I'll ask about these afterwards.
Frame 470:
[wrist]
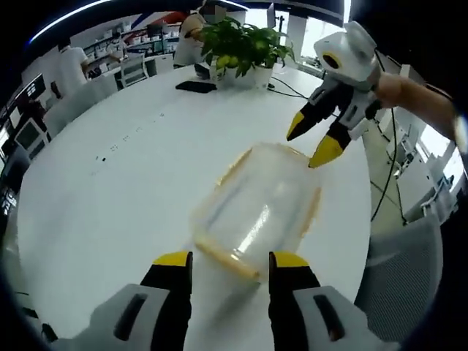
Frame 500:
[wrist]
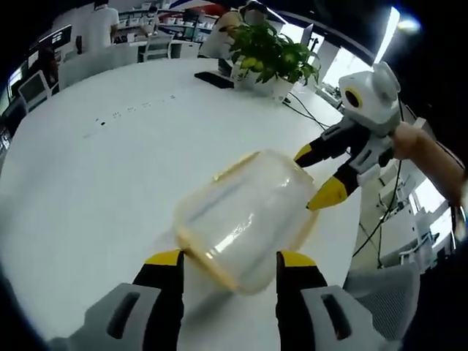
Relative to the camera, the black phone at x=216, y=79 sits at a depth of 52 cm.
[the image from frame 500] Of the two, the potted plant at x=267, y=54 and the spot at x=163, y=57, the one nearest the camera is the potted plant at x=267, y=54.
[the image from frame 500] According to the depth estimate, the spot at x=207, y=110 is 37 cm from the camera.
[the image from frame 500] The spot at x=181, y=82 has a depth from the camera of 45 cm.
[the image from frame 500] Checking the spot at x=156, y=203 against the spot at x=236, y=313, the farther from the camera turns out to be the spot at x=156, y=203.
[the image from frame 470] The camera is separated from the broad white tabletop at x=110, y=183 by 24 cm.
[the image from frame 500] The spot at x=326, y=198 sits 15 cm from the camera.
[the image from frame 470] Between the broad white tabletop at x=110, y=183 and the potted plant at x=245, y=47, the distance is 59 cm.
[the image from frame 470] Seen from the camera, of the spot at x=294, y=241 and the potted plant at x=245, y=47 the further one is the potted plant at x=245, y=47.
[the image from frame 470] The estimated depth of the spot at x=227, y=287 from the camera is 16 cm.
